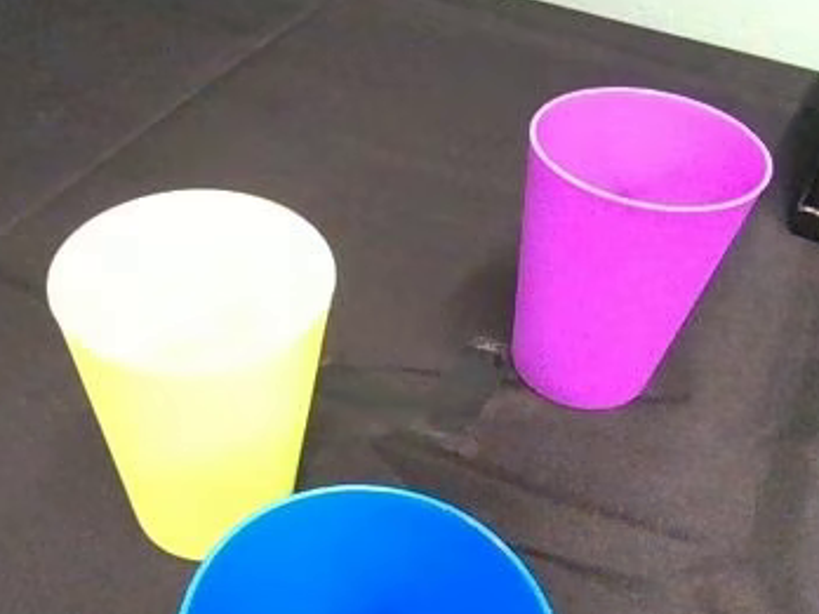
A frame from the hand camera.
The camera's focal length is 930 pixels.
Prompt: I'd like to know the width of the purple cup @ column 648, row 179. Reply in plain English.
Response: The span of the purple cup @ column 648, row 179 from edge to edge is 6 cm.

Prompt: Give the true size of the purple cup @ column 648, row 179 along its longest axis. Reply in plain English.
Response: The longest measurement of the purple cup @ column 648, row 179 is around 9 cm.

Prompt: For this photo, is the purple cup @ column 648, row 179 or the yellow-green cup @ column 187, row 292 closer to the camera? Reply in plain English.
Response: Of the purple cup @ column 648, row 179 and the yellow-green cup @ column 187, row 292, the lower depth value goes to the yellow-green cup.

